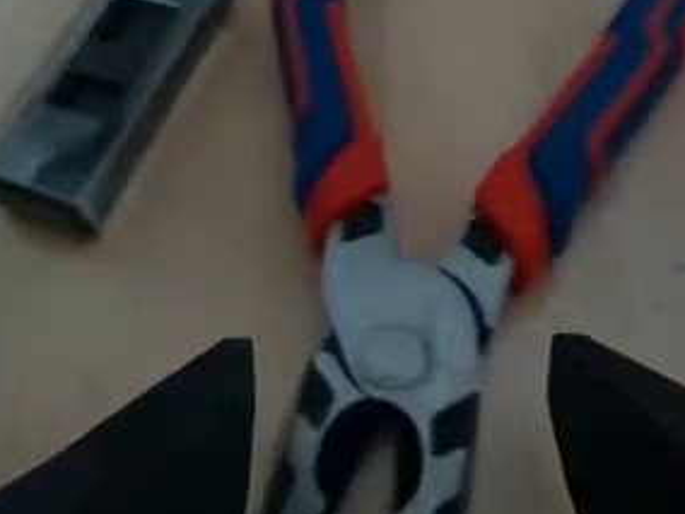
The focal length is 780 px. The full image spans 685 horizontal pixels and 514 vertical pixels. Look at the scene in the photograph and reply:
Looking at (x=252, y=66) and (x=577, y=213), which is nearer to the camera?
(x=577, y=213)

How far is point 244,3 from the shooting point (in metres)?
0.172

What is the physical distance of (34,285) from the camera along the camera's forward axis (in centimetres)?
14.5

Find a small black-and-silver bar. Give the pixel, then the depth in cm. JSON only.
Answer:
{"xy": [109, 83], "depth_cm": 14.9}

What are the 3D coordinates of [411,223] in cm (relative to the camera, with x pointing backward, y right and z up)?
(-14.4, 1.3, 0.6)

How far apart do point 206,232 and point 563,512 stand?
7.9 centimetres

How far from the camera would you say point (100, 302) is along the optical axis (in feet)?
0.468

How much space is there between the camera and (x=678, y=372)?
13.0 centimetres

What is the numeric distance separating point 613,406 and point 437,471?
0.109 ft

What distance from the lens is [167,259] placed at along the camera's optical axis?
146mm

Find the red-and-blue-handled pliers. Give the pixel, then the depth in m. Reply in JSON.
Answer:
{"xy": [594, 117], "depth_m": 0.133}

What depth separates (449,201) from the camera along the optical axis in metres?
0.146

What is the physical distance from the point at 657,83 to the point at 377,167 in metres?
0.053

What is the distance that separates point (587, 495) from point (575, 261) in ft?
0.182

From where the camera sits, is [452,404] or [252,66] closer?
[452,404]

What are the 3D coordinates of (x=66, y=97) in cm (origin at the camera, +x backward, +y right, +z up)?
(-14.9, -5.3, 3.1)

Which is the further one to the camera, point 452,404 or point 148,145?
point 148,145

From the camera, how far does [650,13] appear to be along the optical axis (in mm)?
141

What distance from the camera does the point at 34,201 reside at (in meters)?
0.142
